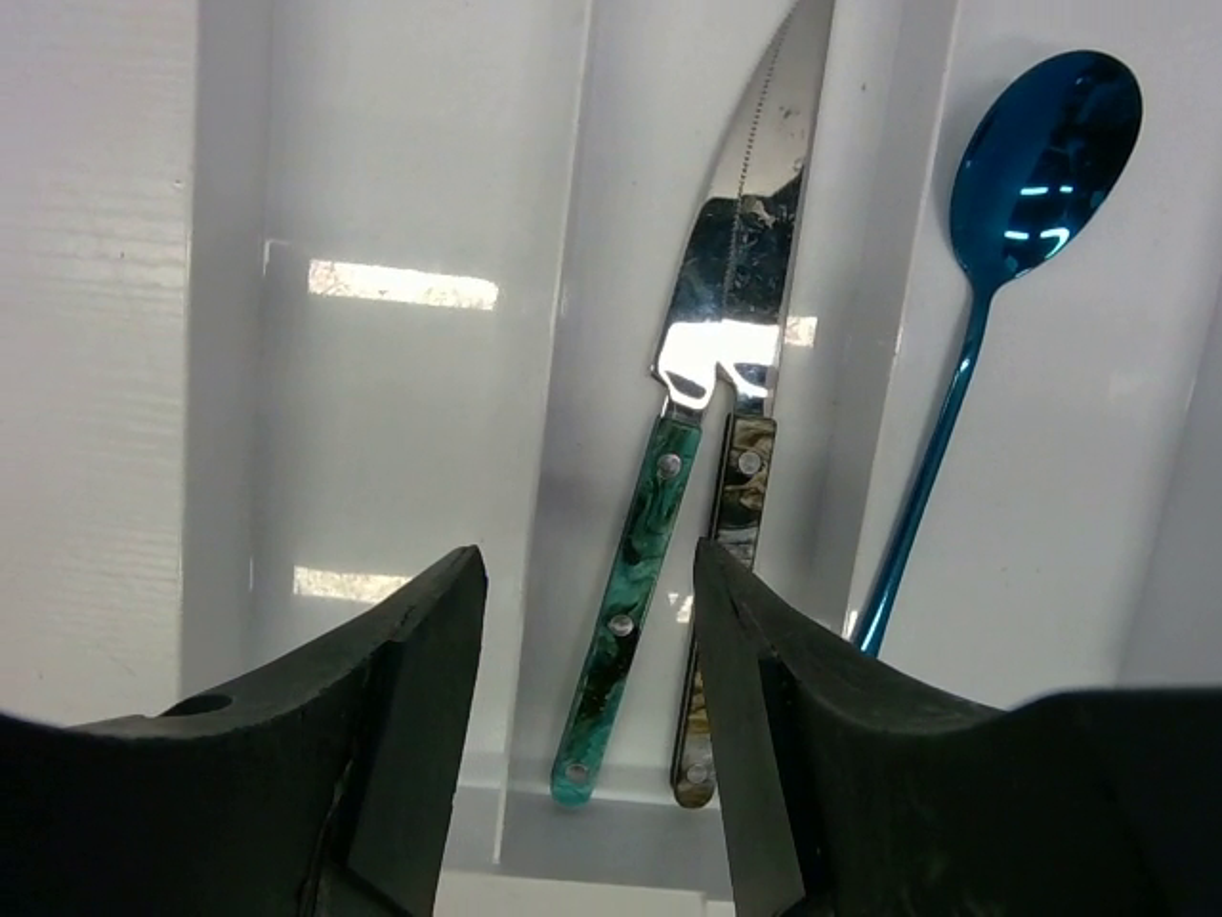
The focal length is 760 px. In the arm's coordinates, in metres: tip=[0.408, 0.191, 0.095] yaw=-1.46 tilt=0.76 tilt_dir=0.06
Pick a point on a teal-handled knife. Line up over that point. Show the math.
Teal-handled knife: at (728, 300)
Spot straight below the gripper: (585, 508)
Error right in the image ≈ 0.038 m
Error up in the image ≈ 0.056 m
Image right, in the arm's axes = (cos(yaw), sin(yaw)) = (cos(-1.46), sin(-1.46)) = (0.111, -0.994)
Image up, in the arm's axes = (-sin(yaw), cos(yaw)) = (0.994, 0.111)
Move = error right × image right + error up × image up = 0.038 × (0.111, -0.994) + 0.056 × (0.994, 0.111) = (0.060, -0.032) m
Target = tip + move = (0.408, 0.191) + (0.060, -0.032) = (0.468, 0.159) m
Distance to move = √(0.060² + (-0.032)²) = 0.068 m
Lined up already (within 0.02 m)? 0.068 ≥ 0.02, so no
